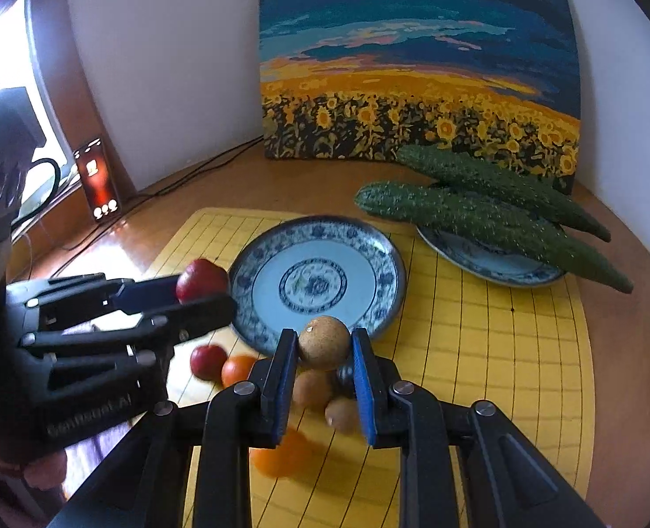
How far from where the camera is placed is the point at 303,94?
1.122ft

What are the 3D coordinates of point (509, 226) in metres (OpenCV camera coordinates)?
(0.142, -0.029, 0.172)

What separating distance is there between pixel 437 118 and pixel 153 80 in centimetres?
48.1

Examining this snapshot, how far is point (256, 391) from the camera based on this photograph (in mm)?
76

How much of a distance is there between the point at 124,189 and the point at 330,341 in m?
0.55

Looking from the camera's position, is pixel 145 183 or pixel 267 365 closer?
pixel 267 365

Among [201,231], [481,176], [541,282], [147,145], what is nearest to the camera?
[541,282]

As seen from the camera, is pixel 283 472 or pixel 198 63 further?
pixel 198 63

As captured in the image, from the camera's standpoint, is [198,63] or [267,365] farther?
[198,63]

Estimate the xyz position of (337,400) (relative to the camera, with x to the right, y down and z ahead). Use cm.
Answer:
(0.7, 8.1, 14.6)

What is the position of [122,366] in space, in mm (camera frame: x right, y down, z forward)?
(-63, 32, 62)

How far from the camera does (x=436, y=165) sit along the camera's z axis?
265mm

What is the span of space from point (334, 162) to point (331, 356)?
330mm

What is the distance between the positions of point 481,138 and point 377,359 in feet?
1.13

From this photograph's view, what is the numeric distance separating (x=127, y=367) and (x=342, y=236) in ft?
0.70

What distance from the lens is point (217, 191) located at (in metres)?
0.37

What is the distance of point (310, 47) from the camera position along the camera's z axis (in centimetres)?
30.0

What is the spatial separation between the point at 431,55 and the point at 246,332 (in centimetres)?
39.0

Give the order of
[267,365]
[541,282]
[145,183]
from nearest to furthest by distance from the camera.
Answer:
1. [267,365]
2. [541,282]
3. [145,183]

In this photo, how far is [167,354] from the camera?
0.09 meters

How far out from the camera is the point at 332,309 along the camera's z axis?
20.6 centimetres

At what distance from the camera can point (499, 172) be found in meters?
0.23

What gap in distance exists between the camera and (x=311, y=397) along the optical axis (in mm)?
147
